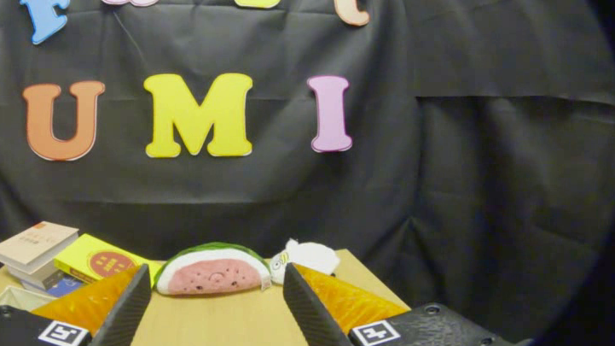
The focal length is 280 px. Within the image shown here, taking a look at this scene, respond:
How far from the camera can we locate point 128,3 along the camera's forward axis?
62.1 cm

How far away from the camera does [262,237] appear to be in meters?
0.950

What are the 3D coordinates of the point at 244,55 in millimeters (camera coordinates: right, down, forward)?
(-190, -444, 819)

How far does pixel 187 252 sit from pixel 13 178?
0.737 metres

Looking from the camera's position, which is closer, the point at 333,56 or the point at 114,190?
the point at 114,190

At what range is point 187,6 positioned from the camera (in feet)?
2.324

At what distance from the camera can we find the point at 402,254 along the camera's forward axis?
1.172 meters

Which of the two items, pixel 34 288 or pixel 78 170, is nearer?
pixel 34 288

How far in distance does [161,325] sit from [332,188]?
754mm

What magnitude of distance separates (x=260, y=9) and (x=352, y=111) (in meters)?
0.537

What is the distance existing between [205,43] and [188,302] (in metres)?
0.892

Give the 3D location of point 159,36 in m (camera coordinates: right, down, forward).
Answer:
(-0.456, -0.516, 0.694)

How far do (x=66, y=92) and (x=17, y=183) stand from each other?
433 millimetres

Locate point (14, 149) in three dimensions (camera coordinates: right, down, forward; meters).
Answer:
(-0.991, -0.061, 0.532)

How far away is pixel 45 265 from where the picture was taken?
16.10 inches

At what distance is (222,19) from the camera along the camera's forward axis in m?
0.763

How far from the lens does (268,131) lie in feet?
2.925

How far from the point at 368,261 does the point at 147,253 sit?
2.943ft

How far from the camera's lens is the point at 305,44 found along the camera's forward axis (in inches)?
34.96

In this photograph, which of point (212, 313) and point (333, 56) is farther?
point (333, 56)

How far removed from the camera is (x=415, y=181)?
1.127m
